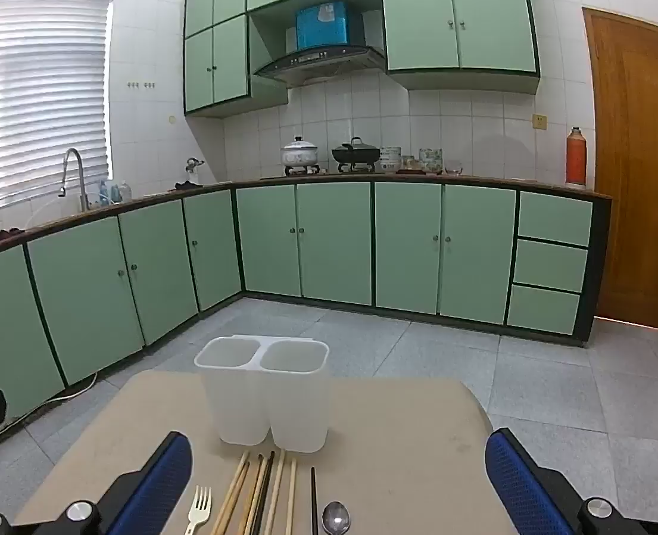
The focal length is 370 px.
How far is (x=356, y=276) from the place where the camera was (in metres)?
2.026

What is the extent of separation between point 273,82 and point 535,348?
2.303 metres

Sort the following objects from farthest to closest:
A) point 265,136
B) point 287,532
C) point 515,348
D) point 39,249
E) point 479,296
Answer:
point 265,136, point 479,296, point 515,348, point 39,249, point 287,532

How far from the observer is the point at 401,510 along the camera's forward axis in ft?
0.982

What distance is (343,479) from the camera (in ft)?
1.145

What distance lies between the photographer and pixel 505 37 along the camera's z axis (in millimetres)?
1393

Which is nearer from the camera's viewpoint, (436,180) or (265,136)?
(436,180)

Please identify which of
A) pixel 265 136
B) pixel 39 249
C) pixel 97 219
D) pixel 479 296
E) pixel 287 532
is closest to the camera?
pixel 287 532

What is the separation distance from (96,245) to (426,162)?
1624mm

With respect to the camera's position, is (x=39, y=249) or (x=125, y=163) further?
(x=125, y=163)

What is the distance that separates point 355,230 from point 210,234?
2.834ft

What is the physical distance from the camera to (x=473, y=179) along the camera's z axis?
1608mm

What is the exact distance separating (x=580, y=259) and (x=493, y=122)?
99.1 centimetres

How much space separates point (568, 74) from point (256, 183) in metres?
2.023

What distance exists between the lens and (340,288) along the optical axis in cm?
210.0

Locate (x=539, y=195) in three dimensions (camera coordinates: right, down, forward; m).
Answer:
(0.951, -0.366, 1.461)

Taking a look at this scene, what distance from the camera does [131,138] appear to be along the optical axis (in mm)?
2044

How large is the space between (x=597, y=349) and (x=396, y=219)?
4.150 ft

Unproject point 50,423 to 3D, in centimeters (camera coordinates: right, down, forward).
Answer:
(-119.2, 59.5, 111.1)

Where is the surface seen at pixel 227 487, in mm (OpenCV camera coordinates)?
(-116, 238, 340)

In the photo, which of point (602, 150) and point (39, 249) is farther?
point (602, 150)

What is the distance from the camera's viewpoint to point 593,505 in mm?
54

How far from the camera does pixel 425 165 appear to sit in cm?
179.6
